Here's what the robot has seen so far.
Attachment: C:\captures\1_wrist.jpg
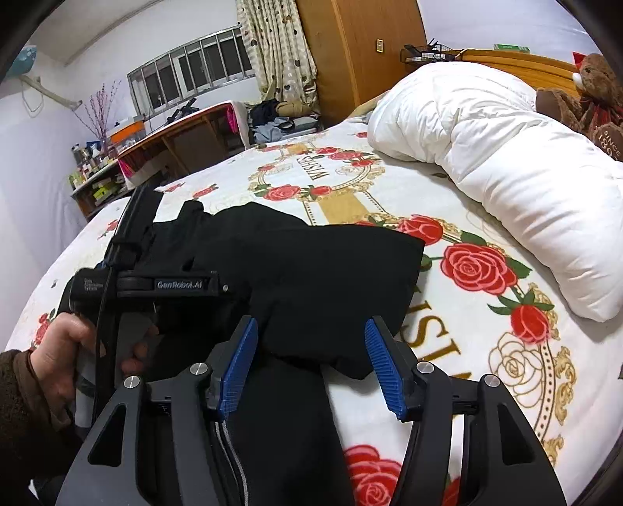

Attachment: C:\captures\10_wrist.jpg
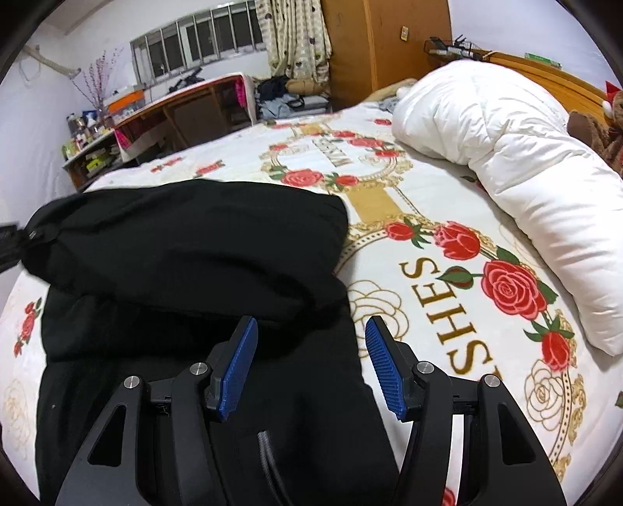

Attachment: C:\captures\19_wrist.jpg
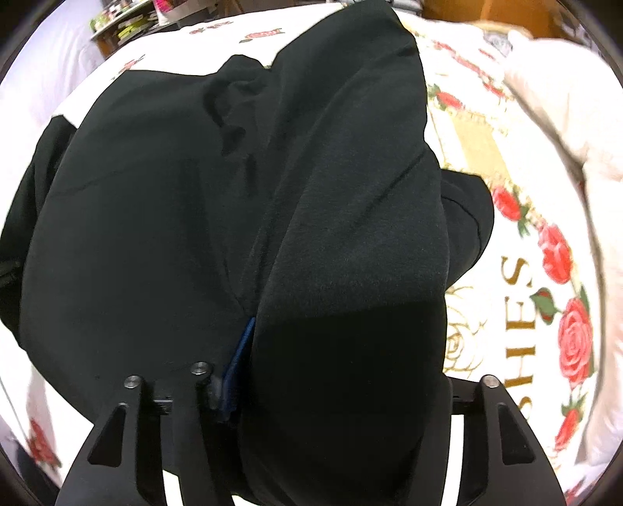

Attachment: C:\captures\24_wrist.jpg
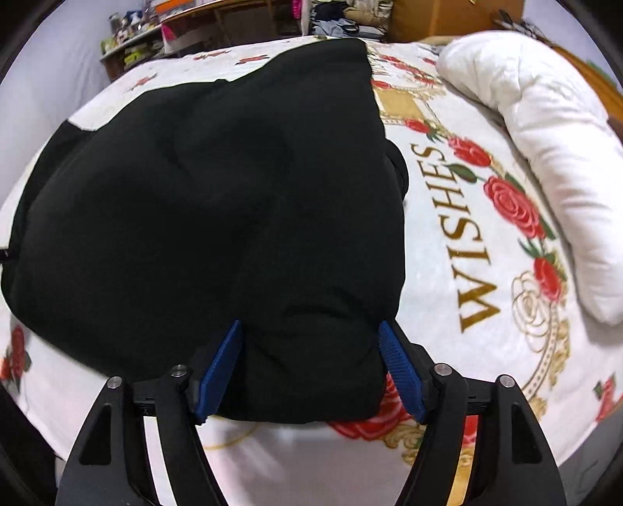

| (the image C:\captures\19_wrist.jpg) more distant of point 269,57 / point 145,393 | point 269,57 |
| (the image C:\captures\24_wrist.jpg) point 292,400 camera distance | 10.6 centimeters |
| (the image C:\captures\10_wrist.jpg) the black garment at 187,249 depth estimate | 18.0 centimeters |
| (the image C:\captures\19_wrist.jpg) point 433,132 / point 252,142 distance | 22.4 centimeters |
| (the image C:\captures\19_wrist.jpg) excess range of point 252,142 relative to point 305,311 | 7.4 centimeters |
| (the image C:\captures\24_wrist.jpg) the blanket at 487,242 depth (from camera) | 21.4 centimeters |
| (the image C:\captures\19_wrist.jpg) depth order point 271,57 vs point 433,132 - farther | point 271,57 |
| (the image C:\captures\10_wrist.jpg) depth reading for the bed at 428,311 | 25.8 centimeters |
